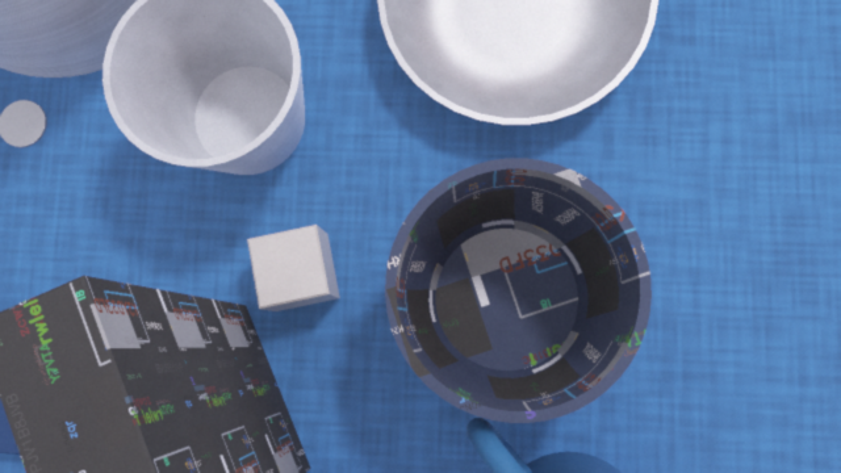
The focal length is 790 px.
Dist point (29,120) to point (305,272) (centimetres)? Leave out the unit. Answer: 18
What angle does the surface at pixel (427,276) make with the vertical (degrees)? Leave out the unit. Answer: 15
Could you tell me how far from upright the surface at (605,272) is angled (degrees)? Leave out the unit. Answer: 11
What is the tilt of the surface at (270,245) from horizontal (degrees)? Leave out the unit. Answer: 0
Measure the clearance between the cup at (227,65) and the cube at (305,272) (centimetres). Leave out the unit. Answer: 3
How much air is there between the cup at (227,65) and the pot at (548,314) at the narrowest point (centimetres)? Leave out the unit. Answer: 7
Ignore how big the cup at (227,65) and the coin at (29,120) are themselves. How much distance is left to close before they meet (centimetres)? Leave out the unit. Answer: 8
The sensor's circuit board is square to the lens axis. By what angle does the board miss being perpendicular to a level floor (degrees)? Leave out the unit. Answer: 82
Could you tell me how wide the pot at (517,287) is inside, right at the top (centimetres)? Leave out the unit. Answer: 10
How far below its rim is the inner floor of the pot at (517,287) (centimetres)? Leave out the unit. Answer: 8
